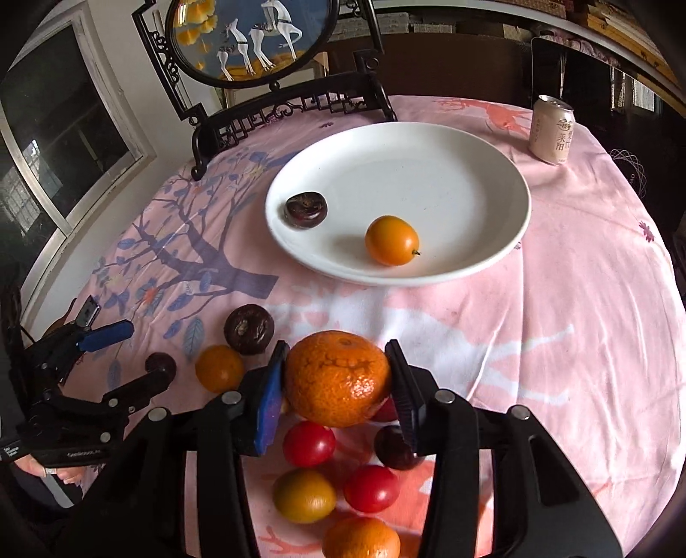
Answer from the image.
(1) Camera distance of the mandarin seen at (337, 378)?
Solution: about 9.2 cm
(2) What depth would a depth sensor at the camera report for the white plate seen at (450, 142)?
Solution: about 26.8 cm
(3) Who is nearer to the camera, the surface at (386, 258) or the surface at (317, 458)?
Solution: the surface at (317, 458)
